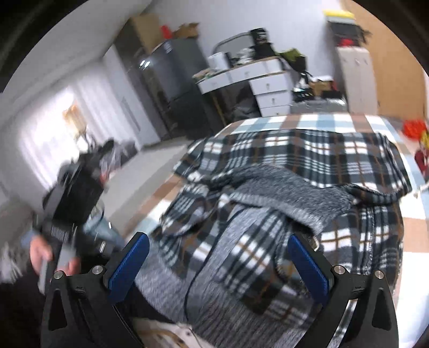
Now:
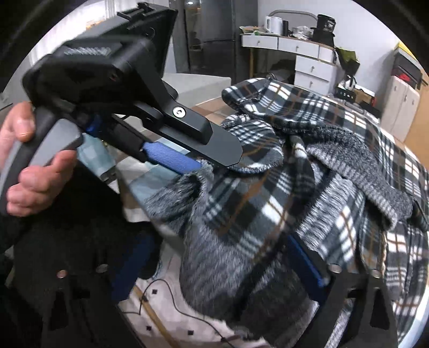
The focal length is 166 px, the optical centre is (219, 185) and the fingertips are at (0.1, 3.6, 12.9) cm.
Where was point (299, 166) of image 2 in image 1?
[218, 215]
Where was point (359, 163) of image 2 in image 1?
[270, 188]
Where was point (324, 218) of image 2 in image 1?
[223, 250]
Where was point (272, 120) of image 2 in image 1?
[205, 182]
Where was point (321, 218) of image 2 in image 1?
[222, 251]
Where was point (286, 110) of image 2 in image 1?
[219, 164]
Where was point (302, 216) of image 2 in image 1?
[212, 252]
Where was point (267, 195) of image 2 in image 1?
[198, 243]
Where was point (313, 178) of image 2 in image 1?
[225, 221]
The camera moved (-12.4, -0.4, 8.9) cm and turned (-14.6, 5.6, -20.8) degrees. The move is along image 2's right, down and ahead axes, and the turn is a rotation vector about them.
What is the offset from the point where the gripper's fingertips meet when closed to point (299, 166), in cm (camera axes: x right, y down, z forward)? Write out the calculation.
In image 1: (218, 215)
Lens distortion: too large to triangulate
Depth ≈ 17.5 cm
Right of the camera ≈ 9.3 cm
Down from the camera ≈ -2.1 cm
Offset = (right, down, depth) - fingertips = (9.3, -2.1, 17.5) - (0.1, 3.6, 12.9) = (9.2, -5.7, 4.6) cm
Is that point where the fingertips would close? no
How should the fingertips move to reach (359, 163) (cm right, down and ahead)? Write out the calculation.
In image 1: (270, 188)
Lens distortion: too large to triangulate
Depth ≈ 15.5 cm
Right of the camera ≈ 18.1 cm
Down from the camera ≈ -2.8 cm
Offset = (right, down, depth) - fingertips = (18.1, -2.8, 15.5) - (0.1, 3.6, 12.9) = (18.0, -6.4, 2.6) cm
Is that point where the fingertips would close? no
